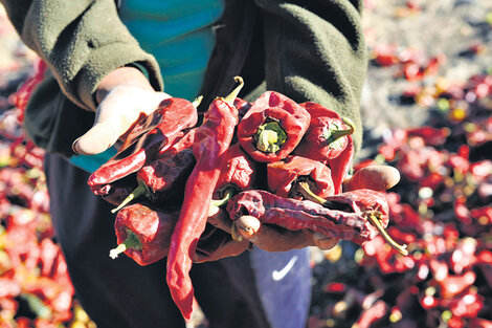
Question: Tell me: the spot at pixel (125, 69) or the bell pepper at pixel (272, 127), which is nearer the camera? Answer in a sentence.
Answer: It's the bell pepper at pixel (272, 127).

Question: What is the depth value of the long red chili pepper at pixel (200, 197)? Tell me briefly.
Answer: 71.1 centimetres.

Question: Could you estimate how far the spot at pixel (377, 204) is from the camera? Answer in a sentence.
Answer: I'd say 70.9 centimetres.

Question: Say the depth of the spot at pixel (103, 209). Tell me briefly.
Answer: Roughly 95.6 centimetres from the viewpoint.

